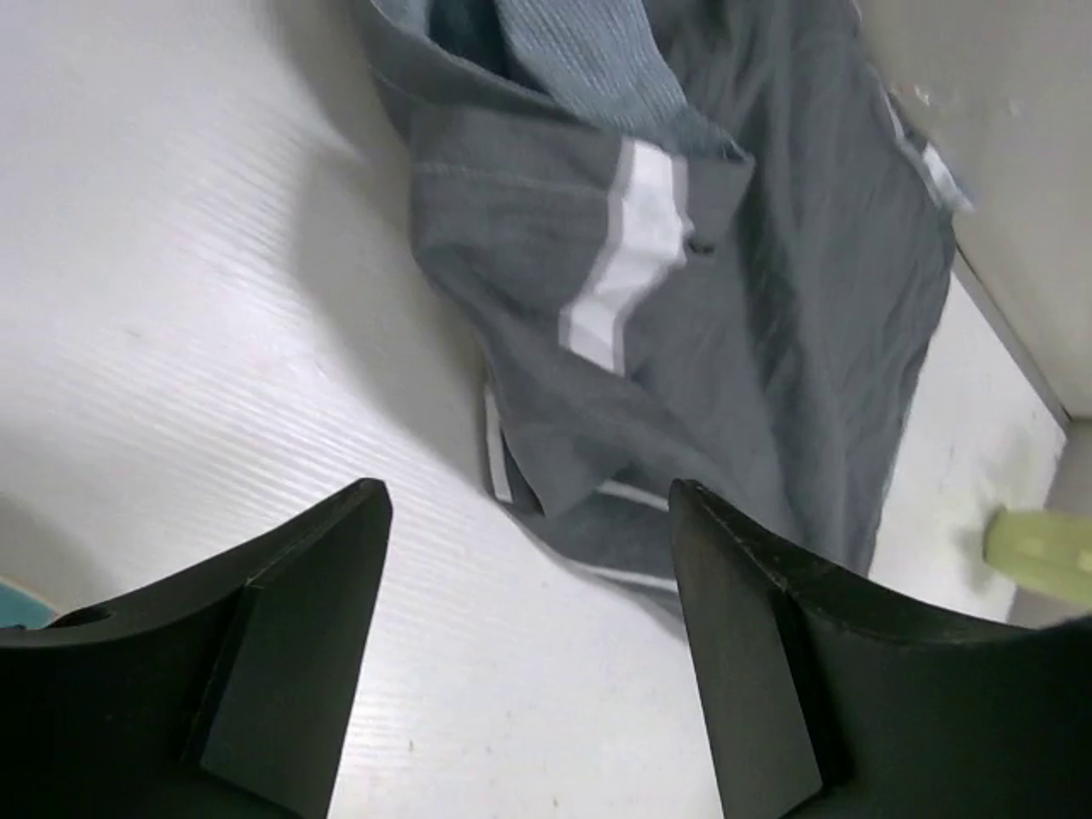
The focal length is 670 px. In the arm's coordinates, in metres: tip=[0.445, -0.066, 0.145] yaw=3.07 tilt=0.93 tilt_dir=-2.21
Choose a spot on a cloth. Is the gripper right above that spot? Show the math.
Cloth: pixel (714, 316)
Spot straight below the gripper: (336, 423)
Gap right in the picture ≈ 0.200 m
Gap up in the picture ≈ 0.039 m
Picture right, in the arm's axes = (cos(yaw), sin(yaw)) = (cos(3.07), sin(3.07)) = (-0.997, 0.072)
Picture up, in the arm's axes = (-sin(yaw), cos(yaw)) = (-0.072, -0.997)
Move = gap right × picture right + gap up × picture up = 0.200 × (-0.997, 0.072) + 0.039 × (-0.072, -0.997) = (-0.202, -0.024) m
New position = tip + move = (0.445, -0.066) + (-0.202, -0.024) = (0.243, -0.090) m
Length of the move = √((-0.202)² + (-0.024)²) = 0.203 m
Lined up (within 0.02 m)? 0.203 ≥ 0.02, so no
